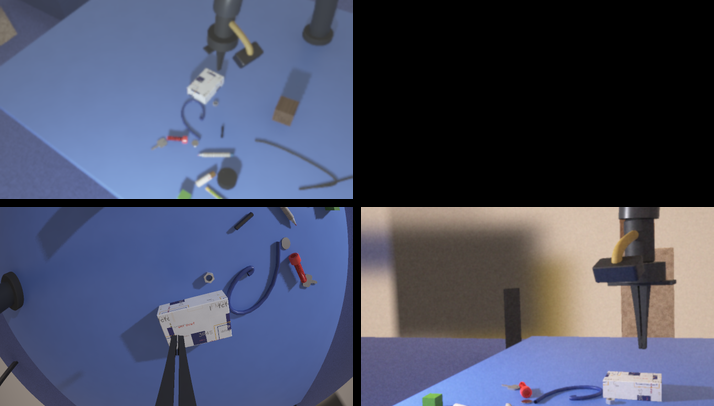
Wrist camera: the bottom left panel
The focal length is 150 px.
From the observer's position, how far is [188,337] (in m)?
0.201

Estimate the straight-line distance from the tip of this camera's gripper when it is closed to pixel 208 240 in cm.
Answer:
12.4

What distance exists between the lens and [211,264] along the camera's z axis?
18.7 cm

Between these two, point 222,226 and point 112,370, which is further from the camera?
point 112,370

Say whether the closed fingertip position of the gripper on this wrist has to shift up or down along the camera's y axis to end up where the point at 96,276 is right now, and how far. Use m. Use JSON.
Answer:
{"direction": "up", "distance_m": 0.072}

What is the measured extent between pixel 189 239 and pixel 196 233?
0.011 m

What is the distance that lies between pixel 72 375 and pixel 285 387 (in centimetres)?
62.1

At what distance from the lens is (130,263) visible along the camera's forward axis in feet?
0.614

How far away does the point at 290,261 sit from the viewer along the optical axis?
169 millimetres

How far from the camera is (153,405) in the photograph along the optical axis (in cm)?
34.6

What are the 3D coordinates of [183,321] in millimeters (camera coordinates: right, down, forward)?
(9, 19, 190)

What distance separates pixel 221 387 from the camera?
304 mm

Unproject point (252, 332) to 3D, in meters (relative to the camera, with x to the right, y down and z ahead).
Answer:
(0.131, 0.044, 0.234)

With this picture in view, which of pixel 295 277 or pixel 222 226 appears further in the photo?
pixel 295 277

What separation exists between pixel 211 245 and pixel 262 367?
27.7cm

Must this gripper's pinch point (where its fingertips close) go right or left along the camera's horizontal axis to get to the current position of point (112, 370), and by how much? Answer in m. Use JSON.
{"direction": "left", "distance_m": 0.139}

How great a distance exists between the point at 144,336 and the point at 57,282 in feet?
0.585

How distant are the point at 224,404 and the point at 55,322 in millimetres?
461

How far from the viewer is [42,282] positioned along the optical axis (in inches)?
7.72

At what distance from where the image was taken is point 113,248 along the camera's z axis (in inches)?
6.99

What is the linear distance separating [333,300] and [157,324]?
381mm

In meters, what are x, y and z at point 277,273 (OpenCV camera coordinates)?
(0.147, -0.049, 0.181)

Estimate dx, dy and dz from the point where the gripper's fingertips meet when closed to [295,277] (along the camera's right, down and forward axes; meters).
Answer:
(0.195, -0.075, 0.053)

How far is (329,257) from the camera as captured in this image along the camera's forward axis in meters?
0.166

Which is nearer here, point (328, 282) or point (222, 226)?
point (222, 226)
